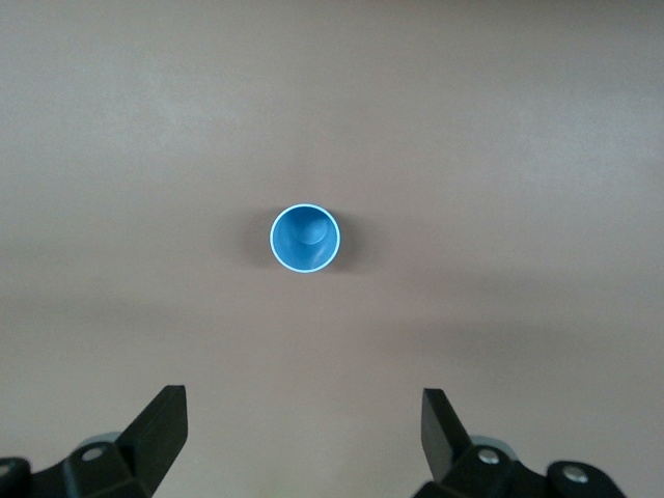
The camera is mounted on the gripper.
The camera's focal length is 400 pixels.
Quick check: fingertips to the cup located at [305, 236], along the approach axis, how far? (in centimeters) Something like 39.6 centimeters.
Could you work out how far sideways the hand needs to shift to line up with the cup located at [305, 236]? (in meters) Should be 0.025 meters to the left.
